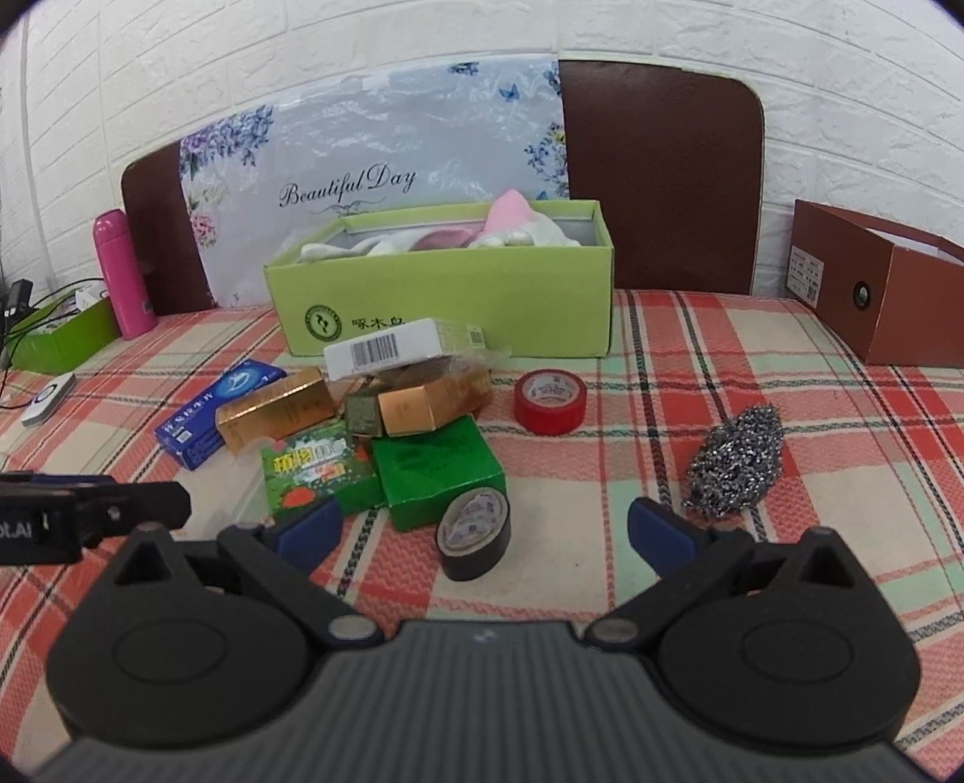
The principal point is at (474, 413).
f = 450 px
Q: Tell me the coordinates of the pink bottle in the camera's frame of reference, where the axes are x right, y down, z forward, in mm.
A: [-530, -221, 448]
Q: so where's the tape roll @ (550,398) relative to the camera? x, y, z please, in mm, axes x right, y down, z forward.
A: [42, 5, 277]
